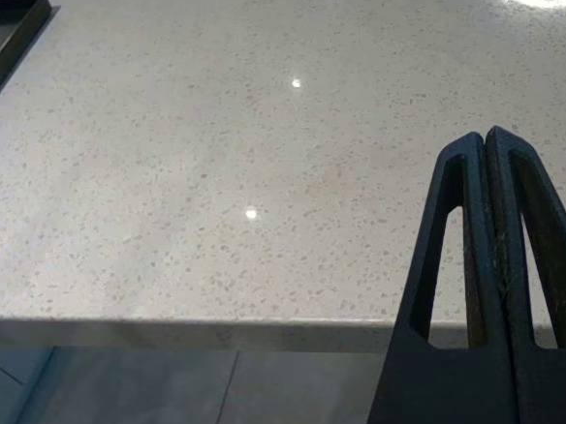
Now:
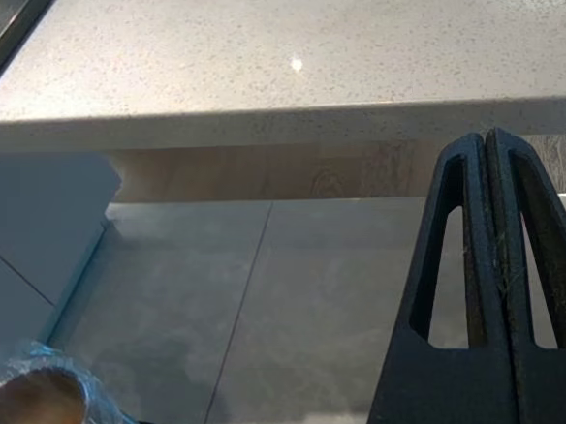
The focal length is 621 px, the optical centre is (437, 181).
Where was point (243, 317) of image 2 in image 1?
[232, 394]
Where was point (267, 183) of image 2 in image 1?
hidden
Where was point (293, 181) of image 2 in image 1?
hidden
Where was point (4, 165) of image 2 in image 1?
out of view
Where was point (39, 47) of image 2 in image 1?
out of view
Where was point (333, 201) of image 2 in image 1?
hidden
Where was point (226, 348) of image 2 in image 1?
out of view
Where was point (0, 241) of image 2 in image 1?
out of view
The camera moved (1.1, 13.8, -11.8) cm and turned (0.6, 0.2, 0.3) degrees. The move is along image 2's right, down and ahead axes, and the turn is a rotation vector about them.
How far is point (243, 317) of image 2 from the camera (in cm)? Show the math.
Same point in image 1: (232, 394)
Lens distortion: small
Without the rotation = (232, 394) rotated by (-0.6, -0.2, -0.3) degrees = (230, 403)
Disparity in y = 403 − 317 = 86 px
Pixels from centre = 403 − 181 = 222 px
Depth = (focal length × move down − pixels from centre × move ahead) / disparity = (621 × 13.8 − 222 × (-11.8)) / 86 = (8569.8 − (-2619.6)) / 86 = 11189.4 / 86 = 130.1 cm
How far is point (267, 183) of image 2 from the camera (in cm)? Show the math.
Same point in image 1: hidden, so can't triangulate
Depth ≈ 152.6 cm
